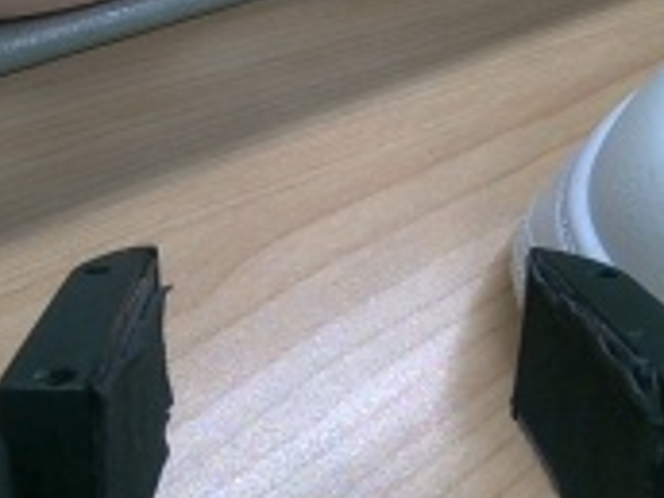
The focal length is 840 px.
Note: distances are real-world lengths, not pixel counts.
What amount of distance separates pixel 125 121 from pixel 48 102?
18 mm

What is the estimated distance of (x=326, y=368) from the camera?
0.544 feet

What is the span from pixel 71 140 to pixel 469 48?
0.114 meters

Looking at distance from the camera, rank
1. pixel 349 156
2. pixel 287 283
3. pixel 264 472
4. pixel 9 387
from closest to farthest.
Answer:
pixel 9 387
pixel 264 472
pixel 287 283
pixel 349 156

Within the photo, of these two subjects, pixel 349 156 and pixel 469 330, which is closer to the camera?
pixel 469 330

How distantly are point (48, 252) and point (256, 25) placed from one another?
0.091m

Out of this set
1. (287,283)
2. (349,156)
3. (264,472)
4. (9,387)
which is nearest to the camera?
(9,387)

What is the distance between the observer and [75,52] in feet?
0.666

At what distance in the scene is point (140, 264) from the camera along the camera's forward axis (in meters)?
0.104

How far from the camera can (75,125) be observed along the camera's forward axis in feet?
0.625

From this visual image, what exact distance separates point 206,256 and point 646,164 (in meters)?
0.087

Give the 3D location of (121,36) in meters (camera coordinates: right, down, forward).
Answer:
(-0.052, -0.052, 0.209)

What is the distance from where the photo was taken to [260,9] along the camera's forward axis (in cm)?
23.0

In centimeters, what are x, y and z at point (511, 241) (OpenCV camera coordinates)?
(4.1, -0.1, 19.8)

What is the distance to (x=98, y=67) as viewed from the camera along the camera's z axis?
0.203 m

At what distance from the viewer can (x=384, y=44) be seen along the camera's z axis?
232 millimetres

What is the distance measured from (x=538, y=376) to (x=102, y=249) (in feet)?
0.324

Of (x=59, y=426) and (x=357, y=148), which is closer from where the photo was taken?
(x=59, y=426)

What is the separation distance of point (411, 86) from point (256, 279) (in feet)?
0.256

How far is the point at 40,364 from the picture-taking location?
0.079 meters

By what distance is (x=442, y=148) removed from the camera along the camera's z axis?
21.3 cm

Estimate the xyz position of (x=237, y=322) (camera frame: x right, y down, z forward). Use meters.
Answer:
(-0.019, 0.015, 0.168)

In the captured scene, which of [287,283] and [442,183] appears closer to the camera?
[287,283]
